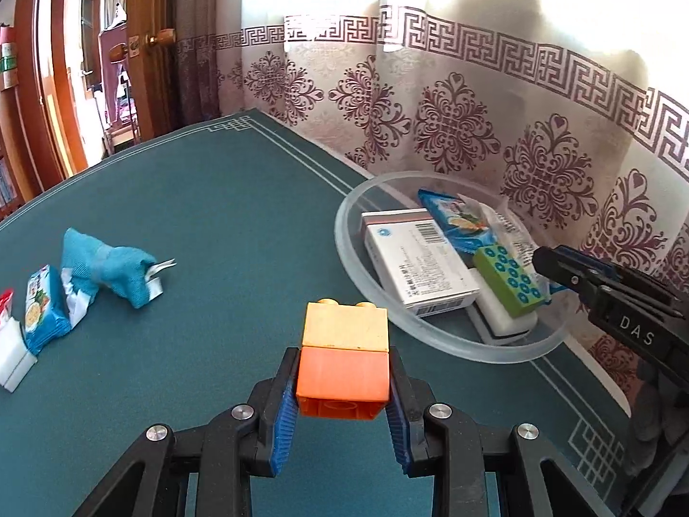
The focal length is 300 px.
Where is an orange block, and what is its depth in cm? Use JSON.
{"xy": [338, 381], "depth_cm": 9.6}
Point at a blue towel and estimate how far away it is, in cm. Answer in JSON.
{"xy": [96, 263], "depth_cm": 17.7}
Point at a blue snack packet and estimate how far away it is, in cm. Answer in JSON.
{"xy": [463, 224], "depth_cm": 24.7}
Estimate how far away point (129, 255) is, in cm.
18.2
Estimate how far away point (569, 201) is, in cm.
24.4
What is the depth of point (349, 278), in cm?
23.7
